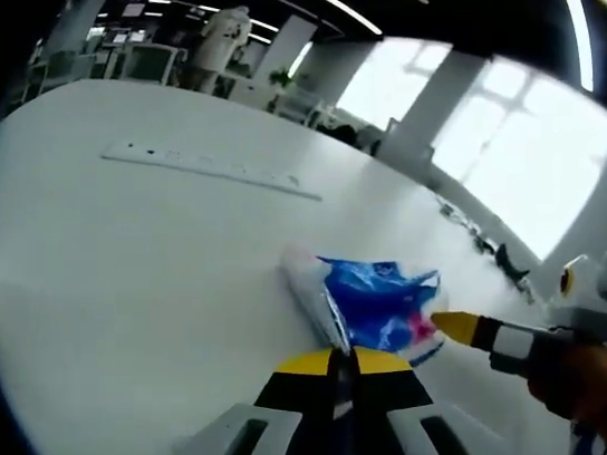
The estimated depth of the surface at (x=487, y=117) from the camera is 1.7m.
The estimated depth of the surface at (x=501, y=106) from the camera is 1.5m.
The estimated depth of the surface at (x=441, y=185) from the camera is 2.1m.
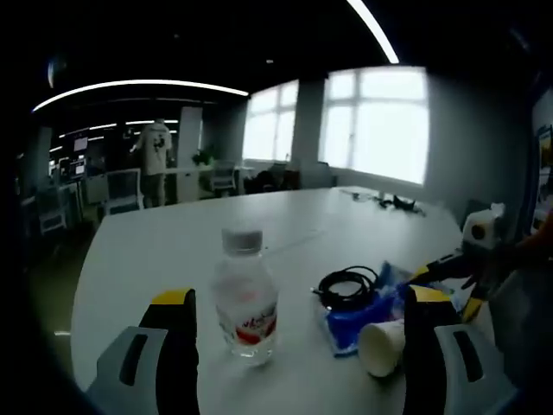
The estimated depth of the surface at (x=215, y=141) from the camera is 5.1m.
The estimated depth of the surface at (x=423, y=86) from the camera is 1.6m.
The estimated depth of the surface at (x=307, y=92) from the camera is 2.8m.
